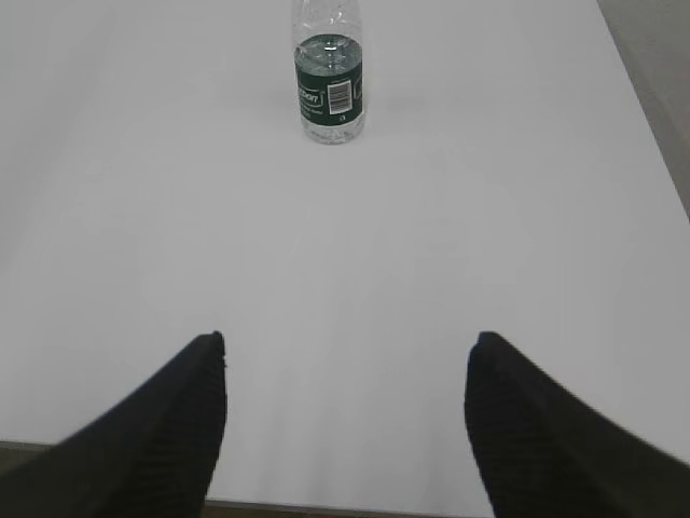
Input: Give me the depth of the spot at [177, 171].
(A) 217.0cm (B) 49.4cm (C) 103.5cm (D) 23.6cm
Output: B
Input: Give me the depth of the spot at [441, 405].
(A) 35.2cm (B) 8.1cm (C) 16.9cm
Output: A
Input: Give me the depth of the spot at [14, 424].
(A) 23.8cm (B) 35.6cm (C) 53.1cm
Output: B
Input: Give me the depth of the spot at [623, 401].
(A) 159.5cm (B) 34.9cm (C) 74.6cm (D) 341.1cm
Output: B
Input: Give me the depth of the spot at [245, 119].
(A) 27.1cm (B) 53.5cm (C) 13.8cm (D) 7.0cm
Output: B
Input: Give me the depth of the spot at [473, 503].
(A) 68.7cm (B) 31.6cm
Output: B
